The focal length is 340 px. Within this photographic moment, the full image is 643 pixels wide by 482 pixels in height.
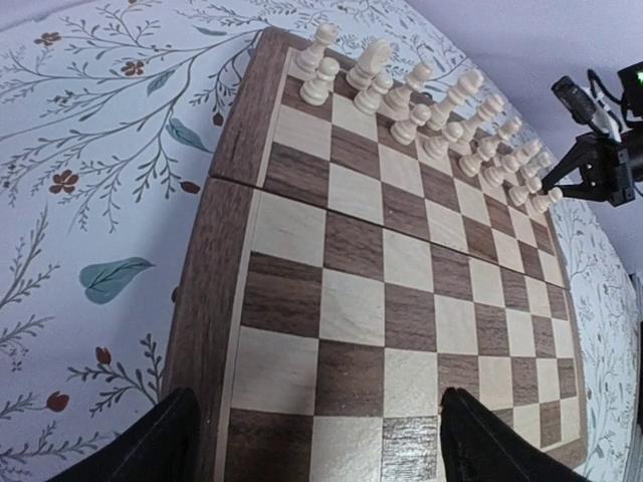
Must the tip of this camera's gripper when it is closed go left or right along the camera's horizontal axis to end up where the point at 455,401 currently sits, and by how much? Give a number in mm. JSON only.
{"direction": "right", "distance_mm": 39}

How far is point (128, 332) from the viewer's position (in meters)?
0.119

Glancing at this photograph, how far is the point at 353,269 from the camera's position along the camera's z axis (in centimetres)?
14.7

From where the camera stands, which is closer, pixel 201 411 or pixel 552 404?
pixel 201 411

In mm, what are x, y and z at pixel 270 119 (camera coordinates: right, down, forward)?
(-24, -59, 165)

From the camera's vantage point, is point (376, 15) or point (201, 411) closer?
point (201, 411)

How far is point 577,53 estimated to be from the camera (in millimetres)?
362

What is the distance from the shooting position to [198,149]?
17.0 cm

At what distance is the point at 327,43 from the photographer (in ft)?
0.600

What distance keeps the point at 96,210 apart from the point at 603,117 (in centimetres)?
44.8

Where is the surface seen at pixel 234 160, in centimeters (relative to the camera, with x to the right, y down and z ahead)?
(-3.7, -3.3, 14.5)

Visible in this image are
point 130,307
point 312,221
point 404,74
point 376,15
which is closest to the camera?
point 130,307

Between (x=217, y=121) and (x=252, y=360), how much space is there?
135mm

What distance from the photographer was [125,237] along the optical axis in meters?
0.134

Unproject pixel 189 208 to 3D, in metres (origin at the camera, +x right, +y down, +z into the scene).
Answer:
(-0.061, -0.013, 0.154)

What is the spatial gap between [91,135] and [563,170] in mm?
423

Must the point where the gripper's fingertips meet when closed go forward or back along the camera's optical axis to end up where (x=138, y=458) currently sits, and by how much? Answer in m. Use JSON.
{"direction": "back", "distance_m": 0.036}

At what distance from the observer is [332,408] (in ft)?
0.383

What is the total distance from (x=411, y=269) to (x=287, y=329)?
2.80 inches

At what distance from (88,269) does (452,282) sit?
0.573 ft

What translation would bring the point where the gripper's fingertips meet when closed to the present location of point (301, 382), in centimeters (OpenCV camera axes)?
(-0.6, 0.1, 2.3)

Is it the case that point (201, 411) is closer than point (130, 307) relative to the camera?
Yes

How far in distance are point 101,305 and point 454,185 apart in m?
0.210

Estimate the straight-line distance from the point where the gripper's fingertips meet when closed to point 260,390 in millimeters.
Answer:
26

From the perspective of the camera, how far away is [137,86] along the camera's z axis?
16.9cm

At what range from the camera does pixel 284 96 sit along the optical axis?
178mm

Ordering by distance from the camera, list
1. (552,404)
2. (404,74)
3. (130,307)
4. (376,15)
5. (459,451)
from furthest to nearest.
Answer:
(376,15) > (404,74) > (552,404) > (130,307) > (459,451)
